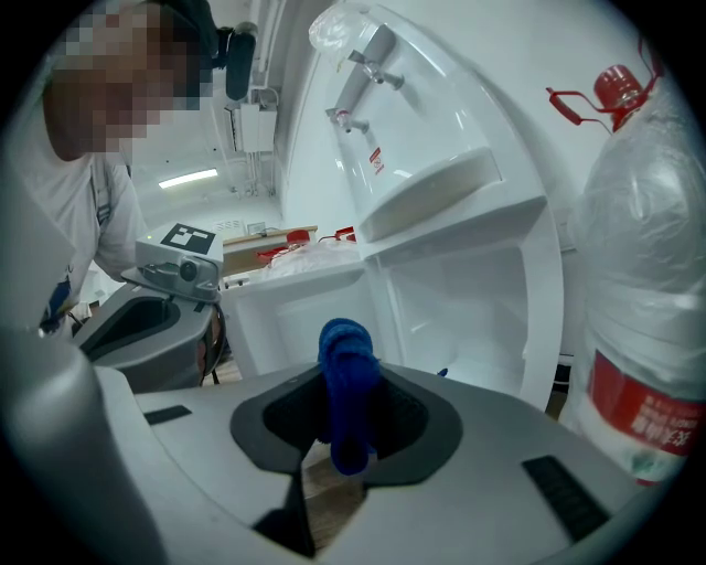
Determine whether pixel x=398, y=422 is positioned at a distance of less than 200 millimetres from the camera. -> yes
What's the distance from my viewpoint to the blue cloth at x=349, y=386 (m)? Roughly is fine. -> roughly 0.08 metres
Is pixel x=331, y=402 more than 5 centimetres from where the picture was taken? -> yes
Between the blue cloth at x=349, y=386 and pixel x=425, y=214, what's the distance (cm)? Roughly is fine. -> roughly 13 centimetres
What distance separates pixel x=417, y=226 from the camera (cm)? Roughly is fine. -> roughly 14 centimetres
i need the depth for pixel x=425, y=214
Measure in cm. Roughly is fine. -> roughly 12 centimetres
